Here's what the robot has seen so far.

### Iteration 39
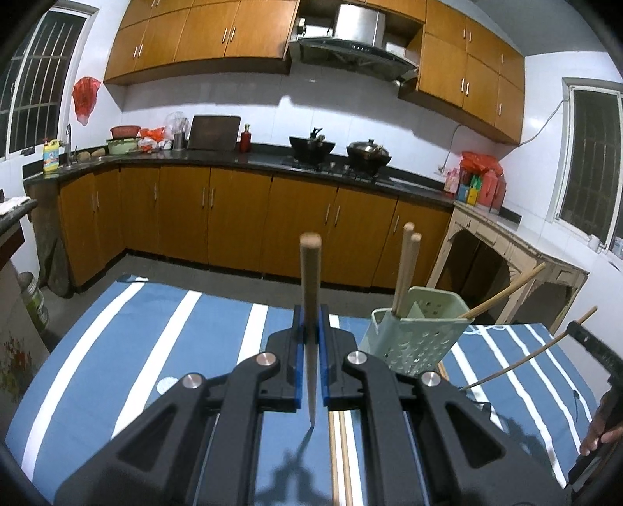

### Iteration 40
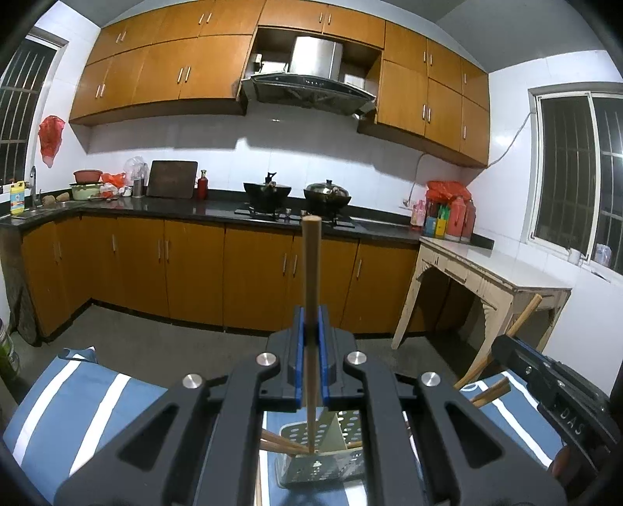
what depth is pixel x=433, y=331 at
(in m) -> 1.77 m or so.
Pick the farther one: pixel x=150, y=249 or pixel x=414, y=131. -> Pixel x=414, y=131, it's more distant.
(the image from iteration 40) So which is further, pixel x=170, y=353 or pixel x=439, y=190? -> That would be pixel x=439, y=190.
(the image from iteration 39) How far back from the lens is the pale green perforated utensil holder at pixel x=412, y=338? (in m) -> Estimated at 0.26 m.
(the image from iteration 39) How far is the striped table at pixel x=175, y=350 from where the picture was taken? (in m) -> That's 0.29 m.
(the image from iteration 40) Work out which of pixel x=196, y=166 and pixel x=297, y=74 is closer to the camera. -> Looks like pixel x=297, y=74.
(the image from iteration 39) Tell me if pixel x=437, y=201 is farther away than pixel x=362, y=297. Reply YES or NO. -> NO
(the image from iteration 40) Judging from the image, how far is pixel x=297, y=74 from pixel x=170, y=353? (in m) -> About 1.79 m apart.
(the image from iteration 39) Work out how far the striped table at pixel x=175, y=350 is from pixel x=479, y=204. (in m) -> Roughly 2.14 m in a straight line.
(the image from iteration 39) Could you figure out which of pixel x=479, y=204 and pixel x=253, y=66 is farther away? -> That's pixel x=479, y=204.
